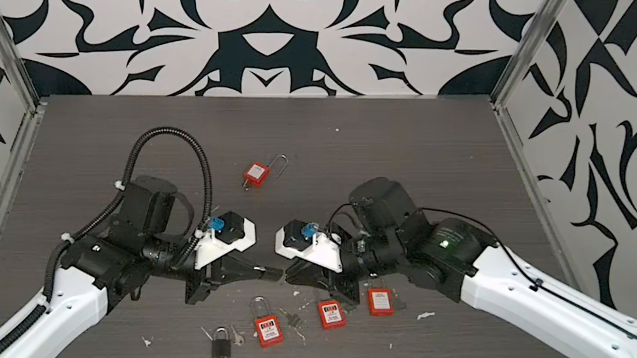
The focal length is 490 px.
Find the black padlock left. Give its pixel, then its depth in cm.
(222, 347), 85.2 cm
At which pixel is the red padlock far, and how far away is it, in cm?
(257, 172), 108.1 cm
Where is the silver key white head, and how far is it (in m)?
(293, 320), 0.884 m
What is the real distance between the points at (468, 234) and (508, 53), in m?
0.803
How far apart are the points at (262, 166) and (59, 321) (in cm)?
65.0
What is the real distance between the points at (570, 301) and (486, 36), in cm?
83.4
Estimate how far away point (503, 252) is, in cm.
53.5
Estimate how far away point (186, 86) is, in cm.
126.5
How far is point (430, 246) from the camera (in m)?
0.558
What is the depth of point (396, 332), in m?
0.870
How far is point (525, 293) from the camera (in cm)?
49.8
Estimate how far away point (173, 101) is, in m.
1.264
